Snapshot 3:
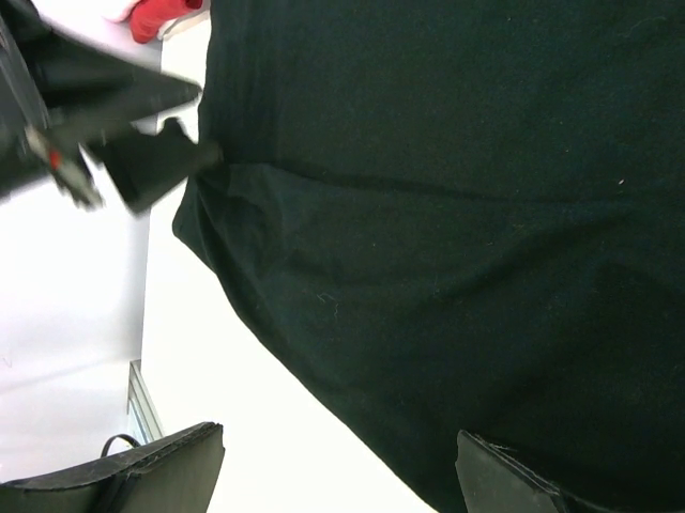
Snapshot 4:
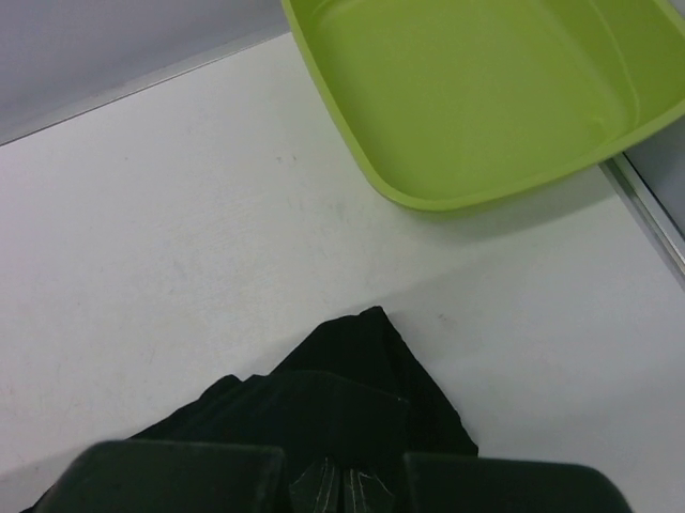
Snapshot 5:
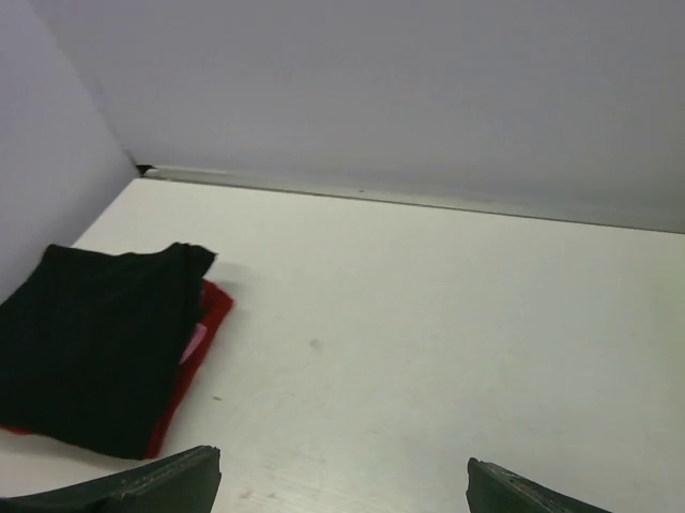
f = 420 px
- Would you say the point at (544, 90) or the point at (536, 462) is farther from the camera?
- the point at (544, 90)
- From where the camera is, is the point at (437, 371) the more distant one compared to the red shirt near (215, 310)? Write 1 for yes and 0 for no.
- 0
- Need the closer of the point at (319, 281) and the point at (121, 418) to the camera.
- the point at (121, 418)
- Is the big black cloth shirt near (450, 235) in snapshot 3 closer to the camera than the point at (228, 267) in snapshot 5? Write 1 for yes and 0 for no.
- 1
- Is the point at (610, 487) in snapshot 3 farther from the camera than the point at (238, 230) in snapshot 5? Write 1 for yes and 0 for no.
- 0
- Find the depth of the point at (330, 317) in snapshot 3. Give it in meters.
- ~0.204 metres
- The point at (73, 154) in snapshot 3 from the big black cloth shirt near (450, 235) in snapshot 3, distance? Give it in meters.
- ~0.208 metres
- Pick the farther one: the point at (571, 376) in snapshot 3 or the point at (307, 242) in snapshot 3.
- the point at (307, 242) in snapshot 3
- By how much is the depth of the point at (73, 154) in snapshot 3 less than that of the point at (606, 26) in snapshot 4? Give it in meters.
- 0.135 metres
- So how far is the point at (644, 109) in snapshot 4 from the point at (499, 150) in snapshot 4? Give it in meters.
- ~0.117 metres
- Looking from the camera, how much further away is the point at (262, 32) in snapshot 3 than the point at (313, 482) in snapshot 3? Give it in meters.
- ~0.052 metres
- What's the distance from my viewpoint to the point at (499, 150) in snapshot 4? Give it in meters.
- ~0.366 metres
